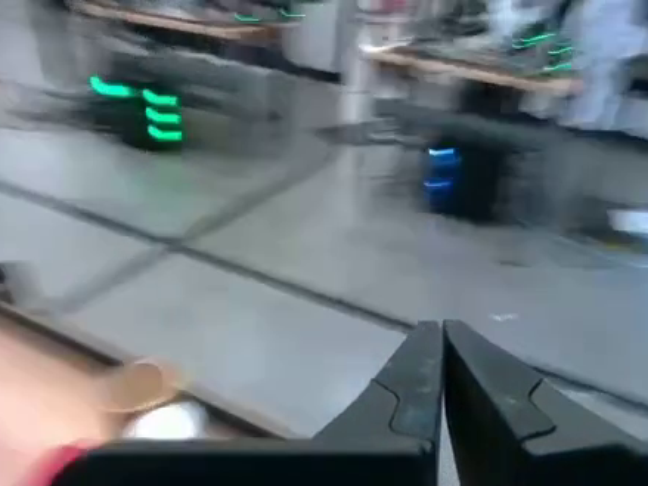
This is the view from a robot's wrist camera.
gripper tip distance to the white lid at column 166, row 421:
32.3 cm
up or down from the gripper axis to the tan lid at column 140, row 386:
down
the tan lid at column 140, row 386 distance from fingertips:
36.7 cm
